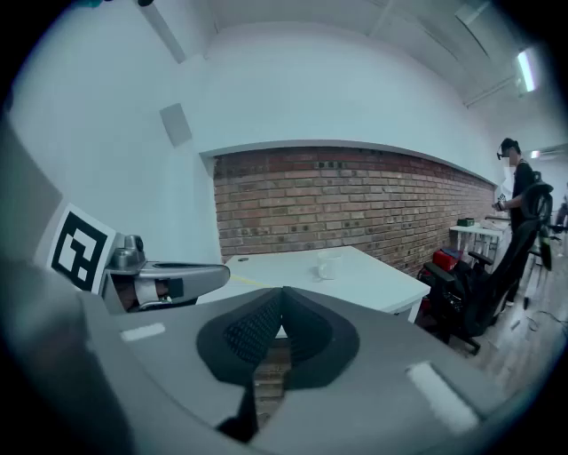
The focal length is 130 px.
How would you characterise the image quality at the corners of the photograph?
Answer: The corners are dark and the view is distorted by a fisheye lens.
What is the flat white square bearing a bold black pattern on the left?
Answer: A fiducial marker
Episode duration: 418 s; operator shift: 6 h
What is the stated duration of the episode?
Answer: The stated duration of the episode is 418 s.
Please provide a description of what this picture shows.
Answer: A wide-angle view past a dark gripper shows a white table in front of a brick wall, with office chairs and a standing person on the right side of the room.
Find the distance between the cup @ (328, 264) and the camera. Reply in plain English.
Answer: Approximately 46.3 centimeters.
